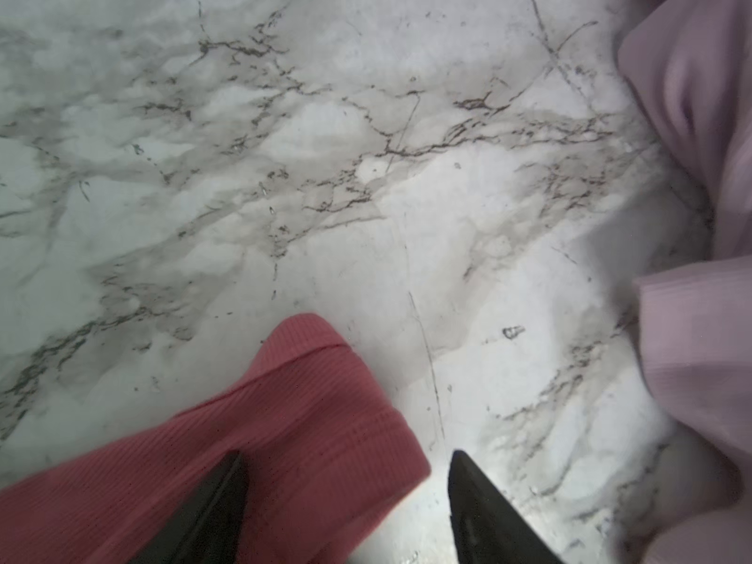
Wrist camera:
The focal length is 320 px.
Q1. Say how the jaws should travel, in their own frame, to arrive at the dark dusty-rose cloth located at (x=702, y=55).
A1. Go 0.129 m right, 0.107 m up and 0.073 m forward.

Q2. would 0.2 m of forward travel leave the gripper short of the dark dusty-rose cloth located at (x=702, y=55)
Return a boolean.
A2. False

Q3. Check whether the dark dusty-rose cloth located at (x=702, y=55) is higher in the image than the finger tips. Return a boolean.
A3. True.

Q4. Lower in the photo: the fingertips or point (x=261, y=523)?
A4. In the photo, point (x=261, y=523) appears lower than the fingertips.

